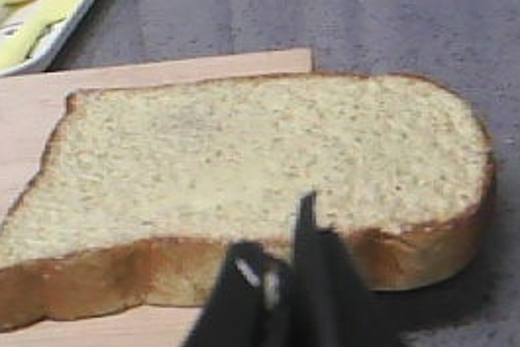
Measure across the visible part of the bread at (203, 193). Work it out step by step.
Actual size ≈ 14.0 cm
Endpoints: (7, 214), (491, 164)
Apparent size = √((491 − 7)² + (214 − 164)²) = 487 px
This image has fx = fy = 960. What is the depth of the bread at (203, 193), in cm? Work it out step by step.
Depth = focal length × actual size / apparent size = 960 × 14.0 / 487 = 27.6 cm
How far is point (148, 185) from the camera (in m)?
0.286
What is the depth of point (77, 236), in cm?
26.4
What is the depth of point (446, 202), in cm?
25.9
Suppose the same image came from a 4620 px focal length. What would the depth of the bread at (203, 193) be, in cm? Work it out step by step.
Depth = focal length × actual size / apparent size = 4620 × 14.0 / 487 = 132.8 cm
